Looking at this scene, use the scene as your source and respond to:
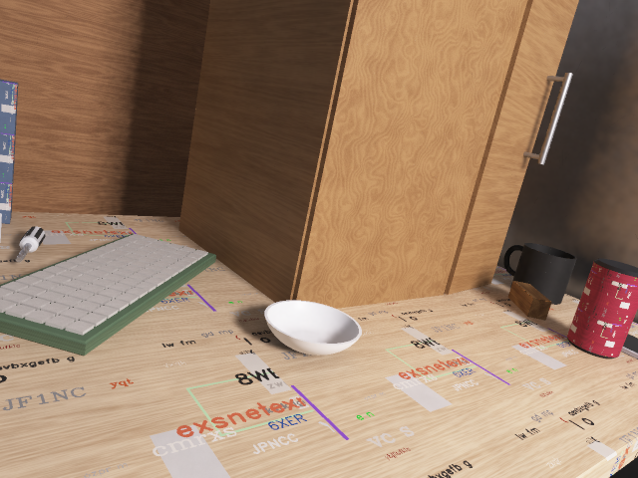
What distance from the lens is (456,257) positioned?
76.1 centimetres

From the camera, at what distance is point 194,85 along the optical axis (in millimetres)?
1062

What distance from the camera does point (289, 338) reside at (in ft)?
1.538

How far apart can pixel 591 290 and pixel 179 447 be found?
56.3cm

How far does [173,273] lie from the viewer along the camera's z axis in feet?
1.922

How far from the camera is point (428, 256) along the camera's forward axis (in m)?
0.717

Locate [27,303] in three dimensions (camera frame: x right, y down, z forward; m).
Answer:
(-0.263, 0.058, 0.444)

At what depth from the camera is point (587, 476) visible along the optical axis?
402 millimetres

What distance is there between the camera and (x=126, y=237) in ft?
2.220

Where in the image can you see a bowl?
(312, 327)

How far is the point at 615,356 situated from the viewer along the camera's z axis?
0.651m

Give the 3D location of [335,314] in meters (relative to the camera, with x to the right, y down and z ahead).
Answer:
(0.019, 0.085, 0.553)

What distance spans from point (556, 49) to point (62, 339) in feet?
2.581

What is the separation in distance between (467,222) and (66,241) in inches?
22.53

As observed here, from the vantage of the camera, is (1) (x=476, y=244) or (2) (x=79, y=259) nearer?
(2) (x=79, y=259)

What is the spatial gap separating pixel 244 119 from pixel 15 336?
0.379m

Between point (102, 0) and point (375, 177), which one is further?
point (102, 0)

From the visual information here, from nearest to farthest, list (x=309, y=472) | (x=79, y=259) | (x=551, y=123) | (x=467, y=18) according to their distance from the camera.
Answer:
1. (x=309, y=472)
2. (x=79, y=259)
3. (x=467, y=18)
4. (x=551, y=123)

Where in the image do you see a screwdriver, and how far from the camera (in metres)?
[30, 242], 0.592 metres
